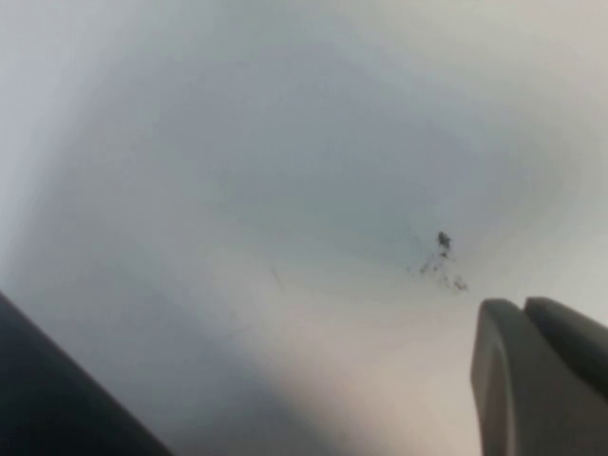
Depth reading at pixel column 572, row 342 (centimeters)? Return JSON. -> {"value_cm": 9.6}
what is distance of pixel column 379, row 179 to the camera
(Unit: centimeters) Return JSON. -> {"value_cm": 15.1}
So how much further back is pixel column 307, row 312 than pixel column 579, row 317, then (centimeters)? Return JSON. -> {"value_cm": 5.0}
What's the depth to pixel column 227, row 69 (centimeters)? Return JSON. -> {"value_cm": 15.8}
